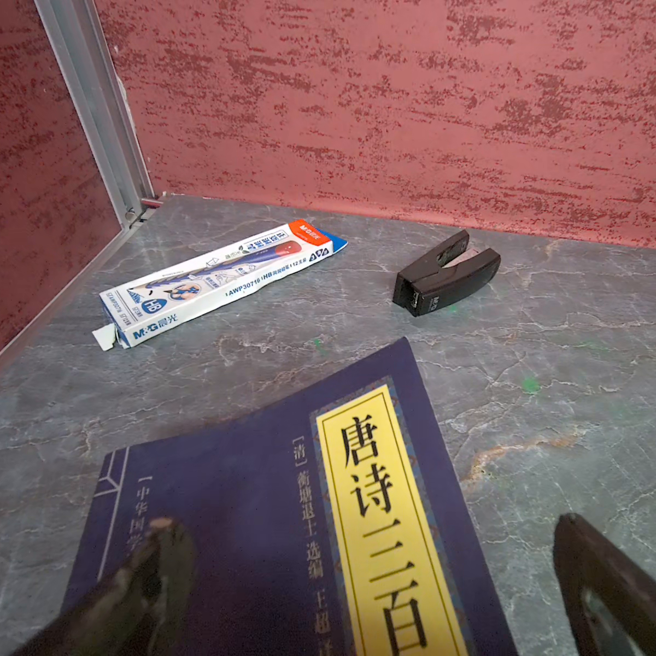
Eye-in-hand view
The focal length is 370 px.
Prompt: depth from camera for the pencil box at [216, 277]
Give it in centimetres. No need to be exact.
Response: Roughly 29 cm.

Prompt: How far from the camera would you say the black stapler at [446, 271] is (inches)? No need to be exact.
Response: The camera is 12 in from the black stapler at [446, 271].

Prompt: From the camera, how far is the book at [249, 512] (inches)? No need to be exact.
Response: The camera is 5 in from the book at [249, 512].

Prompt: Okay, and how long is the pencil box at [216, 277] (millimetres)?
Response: Estimated 186 mm.

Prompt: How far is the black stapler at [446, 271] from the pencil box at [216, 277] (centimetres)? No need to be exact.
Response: It's about 19 cm.

